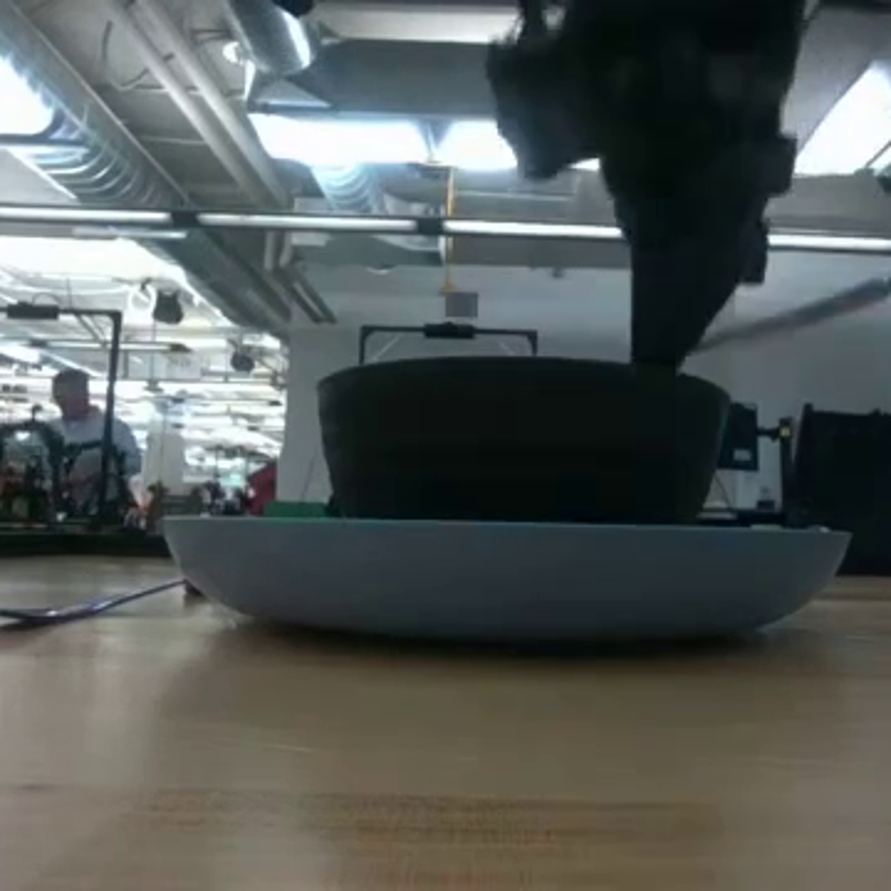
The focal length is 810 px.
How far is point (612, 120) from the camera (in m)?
0.319
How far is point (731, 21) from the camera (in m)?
0.212
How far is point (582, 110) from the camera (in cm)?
31.0
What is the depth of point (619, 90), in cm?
29.0
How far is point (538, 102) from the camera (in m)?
0.302
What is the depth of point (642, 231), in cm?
28.5
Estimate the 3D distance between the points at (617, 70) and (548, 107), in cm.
3.0
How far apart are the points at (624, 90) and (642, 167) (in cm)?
3.4
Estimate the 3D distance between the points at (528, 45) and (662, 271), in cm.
9.3
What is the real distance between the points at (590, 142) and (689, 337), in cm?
9.8
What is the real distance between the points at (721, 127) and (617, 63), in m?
0.051
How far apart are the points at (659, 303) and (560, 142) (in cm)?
9.1
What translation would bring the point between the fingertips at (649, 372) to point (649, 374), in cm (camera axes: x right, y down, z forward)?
0.0, 0.1, 0.2
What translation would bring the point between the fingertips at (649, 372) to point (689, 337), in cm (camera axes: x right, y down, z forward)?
1.5, -1.3, 0.1
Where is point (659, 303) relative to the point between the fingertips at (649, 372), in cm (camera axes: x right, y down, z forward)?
0.2, -2.4, -0.9
